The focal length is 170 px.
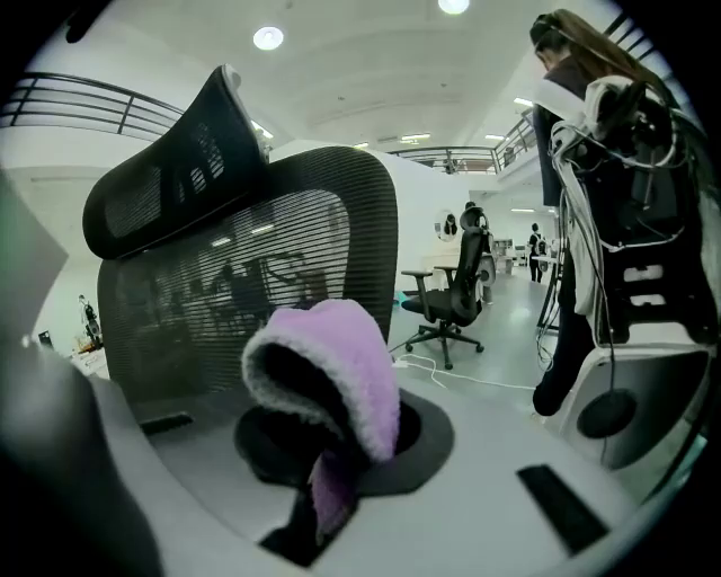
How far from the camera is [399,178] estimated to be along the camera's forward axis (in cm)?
253.8

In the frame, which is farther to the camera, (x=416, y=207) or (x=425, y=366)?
(x=416, y=207)

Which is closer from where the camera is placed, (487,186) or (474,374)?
(474,374)

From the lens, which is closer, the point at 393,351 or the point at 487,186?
the point at 393,351

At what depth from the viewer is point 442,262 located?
8.138 ft

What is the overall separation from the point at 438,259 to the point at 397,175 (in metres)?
1.589

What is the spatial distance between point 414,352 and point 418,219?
2.205 meters

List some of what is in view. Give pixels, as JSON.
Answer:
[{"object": "cloth", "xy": [328, 383]}, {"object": "headrest", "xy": [181, 169]}]

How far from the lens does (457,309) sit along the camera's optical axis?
0.992 meters

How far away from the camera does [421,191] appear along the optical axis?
8.333 feet

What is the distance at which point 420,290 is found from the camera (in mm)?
1133

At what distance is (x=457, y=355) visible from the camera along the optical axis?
3.775 ft

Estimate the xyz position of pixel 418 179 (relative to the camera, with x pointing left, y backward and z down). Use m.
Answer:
(-1.122, -2.512, -1.824)

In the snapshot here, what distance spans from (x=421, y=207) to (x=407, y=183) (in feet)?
1.618

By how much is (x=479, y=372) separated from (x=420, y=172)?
9.840 feet

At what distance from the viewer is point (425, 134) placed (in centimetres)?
483.7

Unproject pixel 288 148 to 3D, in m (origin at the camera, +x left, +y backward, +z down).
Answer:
(1.330, -2.838, -2.889)

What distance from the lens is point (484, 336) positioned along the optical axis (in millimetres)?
1306
